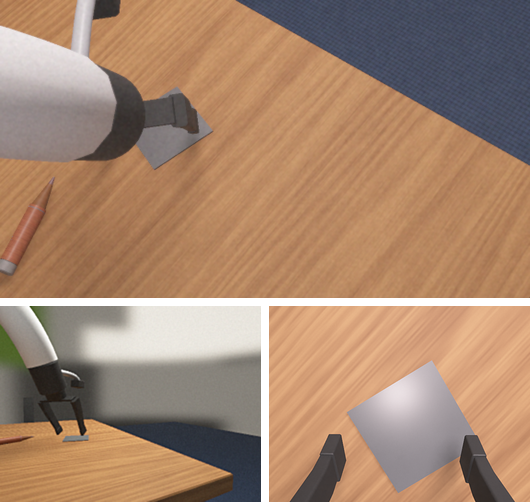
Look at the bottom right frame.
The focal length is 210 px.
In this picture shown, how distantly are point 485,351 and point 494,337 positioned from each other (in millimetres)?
13

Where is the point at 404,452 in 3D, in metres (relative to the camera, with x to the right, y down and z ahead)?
(0.004, 0.037, 0.158)

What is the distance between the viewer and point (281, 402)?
0.509 ft

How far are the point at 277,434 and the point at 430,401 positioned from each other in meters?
0.118

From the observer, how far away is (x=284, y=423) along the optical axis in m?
0.157

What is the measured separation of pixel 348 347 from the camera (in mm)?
153

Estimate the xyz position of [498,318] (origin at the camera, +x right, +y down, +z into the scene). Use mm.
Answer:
(73, -63, 154)

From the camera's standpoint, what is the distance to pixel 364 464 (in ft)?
0.527

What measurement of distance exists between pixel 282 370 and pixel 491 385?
0.156 m

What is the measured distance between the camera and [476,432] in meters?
0.161

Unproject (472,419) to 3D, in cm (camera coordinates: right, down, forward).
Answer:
(5.6, 1.2, 16.0)

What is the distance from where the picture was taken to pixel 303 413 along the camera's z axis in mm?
156

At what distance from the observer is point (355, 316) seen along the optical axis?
0.497ft

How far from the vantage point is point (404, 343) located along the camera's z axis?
0.505 feet

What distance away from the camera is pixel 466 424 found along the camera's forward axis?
158 millimetres
